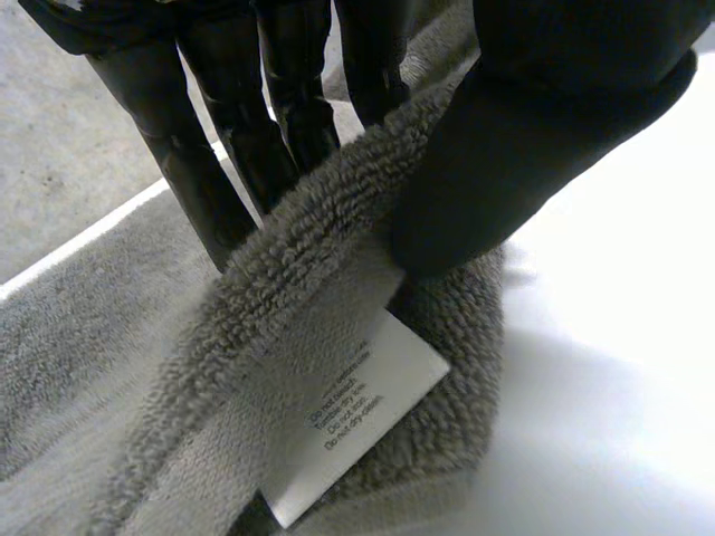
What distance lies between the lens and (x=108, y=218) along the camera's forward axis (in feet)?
2.013

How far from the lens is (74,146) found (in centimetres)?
60.1

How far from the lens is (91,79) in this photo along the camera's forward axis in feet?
2.019

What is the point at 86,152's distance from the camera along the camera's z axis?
61.3 cm

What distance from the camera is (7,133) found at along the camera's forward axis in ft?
1.793

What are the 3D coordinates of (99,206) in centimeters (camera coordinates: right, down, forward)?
(-37.2, -9.5, 62.7)

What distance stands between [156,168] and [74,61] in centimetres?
17.1

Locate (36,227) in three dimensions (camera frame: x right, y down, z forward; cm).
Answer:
(-42.3, -5.9, 57.1)

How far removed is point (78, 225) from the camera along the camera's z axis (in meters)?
0.607

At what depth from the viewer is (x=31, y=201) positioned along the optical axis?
1.861ft

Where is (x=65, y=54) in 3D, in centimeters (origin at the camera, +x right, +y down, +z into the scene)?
(-39.8, -29.6, 59.0)

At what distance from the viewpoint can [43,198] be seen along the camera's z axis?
576 millimetres

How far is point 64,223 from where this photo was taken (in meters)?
0.594
